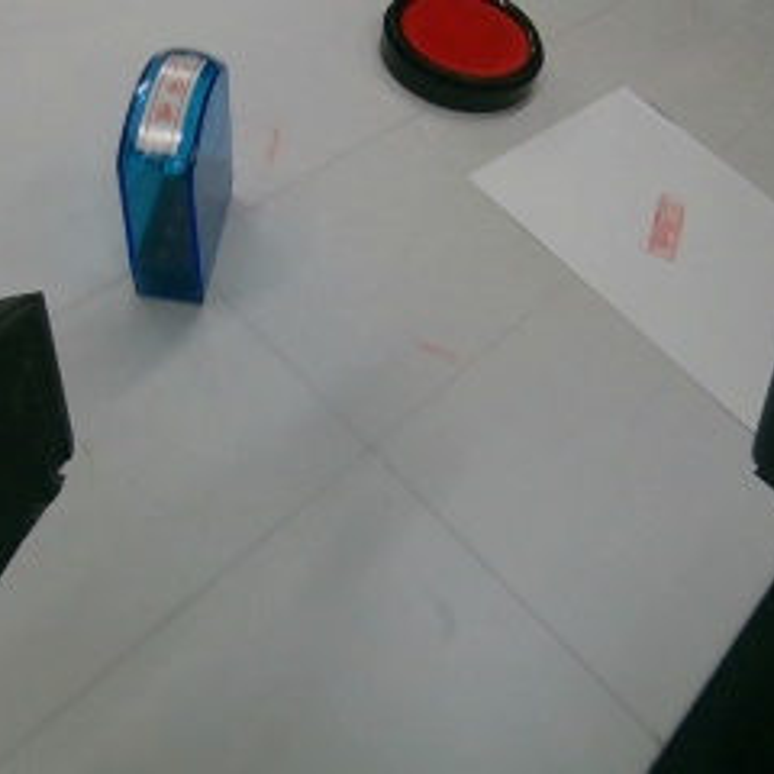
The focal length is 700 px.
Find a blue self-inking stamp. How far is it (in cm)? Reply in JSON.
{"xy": [172, 178], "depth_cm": 17.5}
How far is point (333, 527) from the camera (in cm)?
18.9
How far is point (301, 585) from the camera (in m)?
0.180
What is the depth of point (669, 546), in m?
0.203
